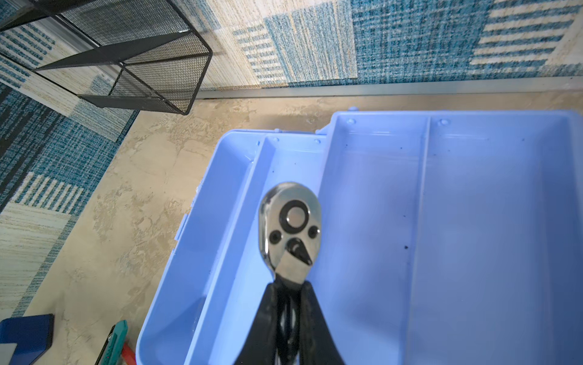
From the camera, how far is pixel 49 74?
0.479 meters

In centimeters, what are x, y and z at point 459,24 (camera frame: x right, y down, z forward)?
(19.4, -16.4, 23.2)

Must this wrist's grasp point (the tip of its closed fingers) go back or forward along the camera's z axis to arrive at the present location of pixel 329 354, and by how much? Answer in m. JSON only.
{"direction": "back", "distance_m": 0.036}

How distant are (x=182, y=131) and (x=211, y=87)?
0.401 ft

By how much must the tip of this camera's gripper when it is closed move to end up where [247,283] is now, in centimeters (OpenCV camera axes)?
(-3.7, 4.0, 9.9)

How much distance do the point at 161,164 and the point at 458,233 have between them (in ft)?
1.650

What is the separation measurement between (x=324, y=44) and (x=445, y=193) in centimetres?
27.1

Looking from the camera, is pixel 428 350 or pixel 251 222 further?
pixel 251 222

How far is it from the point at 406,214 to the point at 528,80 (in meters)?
0.274

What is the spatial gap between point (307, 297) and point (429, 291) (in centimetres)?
7.7

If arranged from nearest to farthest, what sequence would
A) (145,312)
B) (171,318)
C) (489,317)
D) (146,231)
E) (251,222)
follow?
(489,317) → (251,222) → (171,318) → (145,312) → (146,231)

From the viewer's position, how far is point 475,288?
0.351 feet

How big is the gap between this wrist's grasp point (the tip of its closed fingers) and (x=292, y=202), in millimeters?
43

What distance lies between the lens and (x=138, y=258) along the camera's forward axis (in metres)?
0.371

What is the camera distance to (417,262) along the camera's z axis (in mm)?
114

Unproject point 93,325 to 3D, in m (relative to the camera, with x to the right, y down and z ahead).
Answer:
(-0.337, 0.236, 0.354)

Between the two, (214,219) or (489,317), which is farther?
(214,219)

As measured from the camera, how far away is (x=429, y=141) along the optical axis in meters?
0.137

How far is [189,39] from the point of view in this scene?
350mm

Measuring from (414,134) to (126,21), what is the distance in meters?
0.548

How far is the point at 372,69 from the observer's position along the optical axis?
315 mm

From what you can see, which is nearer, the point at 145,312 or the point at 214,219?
the point at 214,219

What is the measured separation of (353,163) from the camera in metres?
0.157

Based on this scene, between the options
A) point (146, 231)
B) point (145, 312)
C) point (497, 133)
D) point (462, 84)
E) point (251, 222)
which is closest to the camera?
point (497, 133)

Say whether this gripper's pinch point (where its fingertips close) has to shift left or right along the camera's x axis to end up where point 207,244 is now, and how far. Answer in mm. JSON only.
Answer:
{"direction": "left", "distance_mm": 111}

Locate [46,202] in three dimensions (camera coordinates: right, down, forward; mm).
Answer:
(-594, 50, 503)

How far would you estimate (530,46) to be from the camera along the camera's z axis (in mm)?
228
